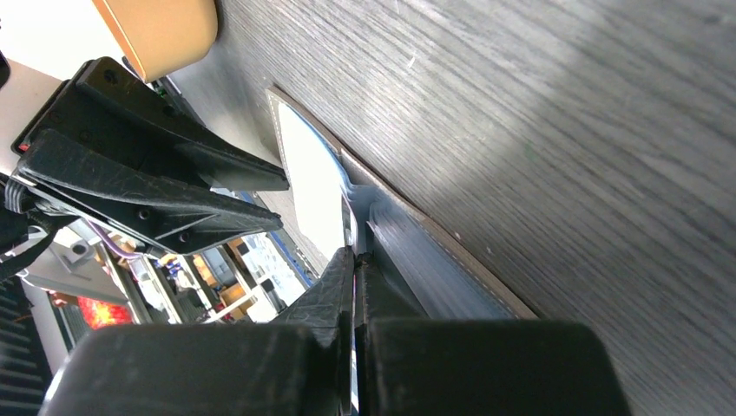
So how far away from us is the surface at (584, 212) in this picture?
I'd say 70 millimetres.
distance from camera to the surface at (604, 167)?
I'd say 62 millimetres.
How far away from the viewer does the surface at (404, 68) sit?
Estimated at 90 millimetres.
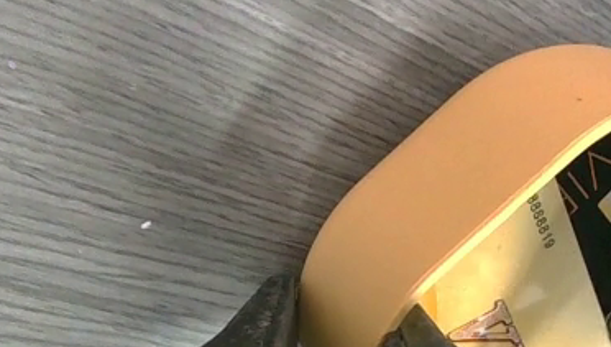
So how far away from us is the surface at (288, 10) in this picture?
I'd say 132 millimetres.
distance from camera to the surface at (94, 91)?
I'd say 124 millimetres.
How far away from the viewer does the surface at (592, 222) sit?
Estimated at 160 millimetres.
